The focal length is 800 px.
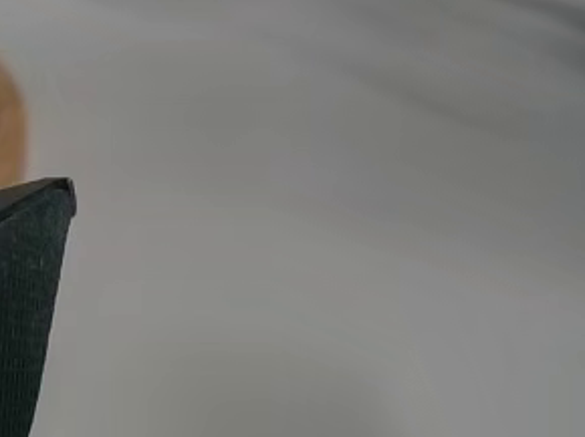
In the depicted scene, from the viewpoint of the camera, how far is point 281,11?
32.7 cm

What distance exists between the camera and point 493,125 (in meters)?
0.292

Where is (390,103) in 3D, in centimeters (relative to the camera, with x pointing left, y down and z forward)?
(-3.6, -4.2, 29.1)

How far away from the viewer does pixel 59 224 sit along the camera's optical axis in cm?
9.9

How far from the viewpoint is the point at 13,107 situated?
24.1 centimetres

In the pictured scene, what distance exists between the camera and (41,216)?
0.305ft

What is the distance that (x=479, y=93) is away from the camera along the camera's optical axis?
307mm

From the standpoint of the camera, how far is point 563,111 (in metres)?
0.308

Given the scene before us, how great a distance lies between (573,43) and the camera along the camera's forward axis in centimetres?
34.9

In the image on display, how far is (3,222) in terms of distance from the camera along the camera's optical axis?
0.080 metres

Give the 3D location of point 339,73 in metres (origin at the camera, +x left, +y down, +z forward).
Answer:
(-0.018, -0.055, 0.299)

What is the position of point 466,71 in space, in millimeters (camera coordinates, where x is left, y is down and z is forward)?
(-69, -59, 316)

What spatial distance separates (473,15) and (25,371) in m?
0.309
